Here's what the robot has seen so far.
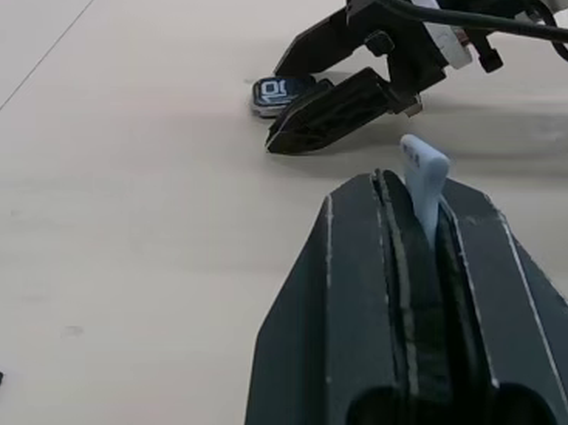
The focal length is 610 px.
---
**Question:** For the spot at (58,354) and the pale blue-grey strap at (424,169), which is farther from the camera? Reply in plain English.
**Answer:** The spot at (58,354), it's more distant.

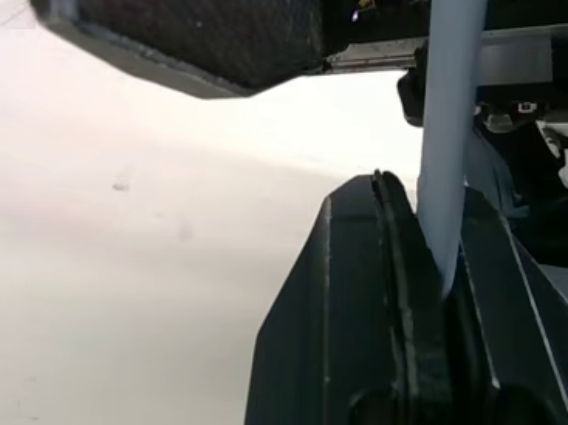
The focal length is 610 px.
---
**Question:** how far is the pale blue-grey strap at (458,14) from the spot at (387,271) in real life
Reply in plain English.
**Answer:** Close to 2.8 cm.

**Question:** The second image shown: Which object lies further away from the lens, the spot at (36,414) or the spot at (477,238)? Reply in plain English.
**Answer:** The spot at (36,414) sits farther back.

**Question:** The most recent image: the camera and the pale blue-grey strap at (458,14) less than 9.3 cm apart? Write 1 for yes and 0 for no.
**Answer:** 1

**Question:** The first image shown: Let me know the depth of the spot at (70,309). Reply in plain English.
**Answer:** About 29.5 cm.

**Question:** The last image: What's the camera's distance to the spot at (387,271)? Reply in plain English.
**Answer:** 6.6 cm, roughly.

